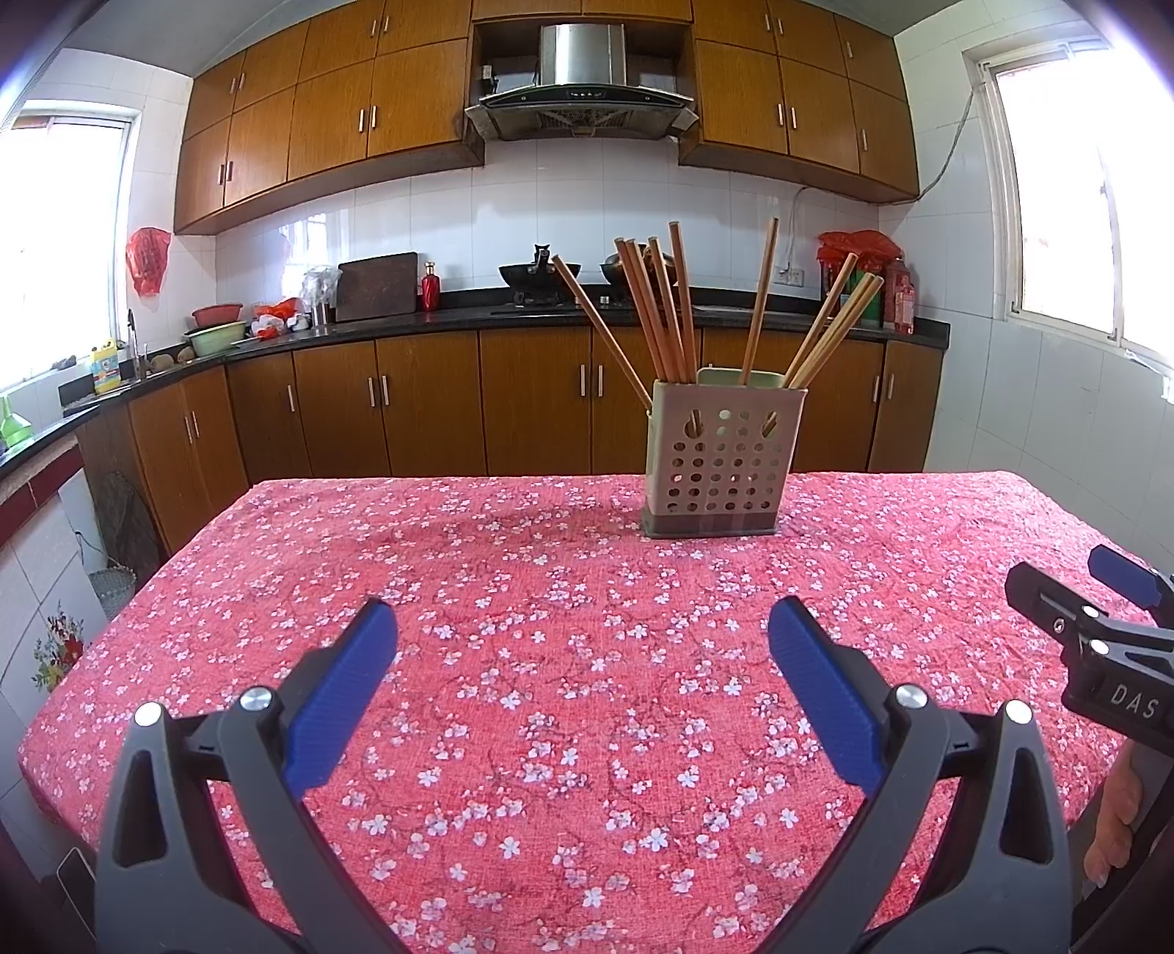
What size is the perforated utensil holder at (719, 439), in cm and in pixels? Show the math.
Actual size ≈ 15.8 cm
Edge pixels: (717, 535), (730, 369)
Size in the image = √((730 − 717)² + (535 − 369)²) = 167 px
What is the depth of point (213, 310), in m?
1.56
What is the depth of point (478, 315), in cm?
149.2
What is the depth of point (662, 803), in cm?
17.5
